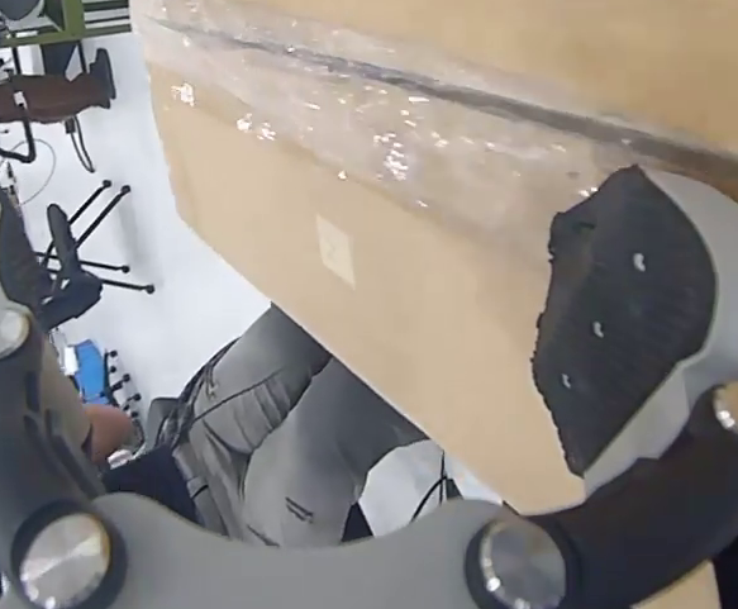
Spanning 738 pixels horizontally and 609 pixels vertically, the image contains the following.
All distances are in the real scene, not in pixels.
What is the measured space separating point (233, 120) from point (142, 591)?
0.627ft

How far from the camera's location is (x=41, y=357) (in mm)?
83

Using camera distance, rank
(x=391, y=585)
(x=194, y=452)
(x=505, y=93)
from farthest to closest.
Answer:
(x=194, y=452) → (x=505, y=93) → (x=391, y=585)

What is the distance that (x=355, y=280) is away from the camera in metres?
0.20

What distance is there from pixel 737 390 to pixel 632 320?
1.4 cm

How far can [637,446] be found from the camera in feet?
0.26

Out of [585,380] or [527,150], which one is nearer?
[585,380]

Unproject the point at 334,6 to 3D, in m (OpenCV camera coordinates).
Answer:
(-0.009, -0.075, 0.144)

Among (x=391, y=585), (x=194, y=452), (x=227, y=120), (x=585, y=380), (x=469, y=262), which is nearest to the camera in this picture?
(x=391, y=585)

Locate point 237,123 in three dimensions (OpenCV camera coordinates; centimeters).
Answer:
(-5.2, -6.7, 22.2)

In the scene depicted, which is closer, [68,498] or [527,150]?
[68,498]

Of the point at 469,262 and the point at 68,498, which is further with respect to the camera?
the point at 469,262

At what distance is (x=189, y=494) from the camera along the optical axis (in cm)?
110.7

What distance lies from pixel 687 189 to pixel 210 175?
221 millimetres

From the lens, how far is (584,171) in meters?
0.11

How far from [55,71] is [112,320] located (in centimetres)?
183.5

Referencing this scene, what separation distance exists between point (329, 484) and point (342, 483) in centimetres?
2.0

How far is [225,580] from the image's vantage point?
0.213 ft

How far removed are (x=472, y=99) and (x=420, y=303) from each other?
0.222 feet

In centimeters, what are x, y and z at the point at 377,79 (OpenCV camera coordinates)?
(0.1, -5.5, 14.5)

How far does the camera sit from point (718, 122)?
0.293 ft

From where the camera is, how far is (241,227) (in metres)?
0.26

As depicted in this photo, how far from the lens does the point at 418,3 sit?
4.83 inches
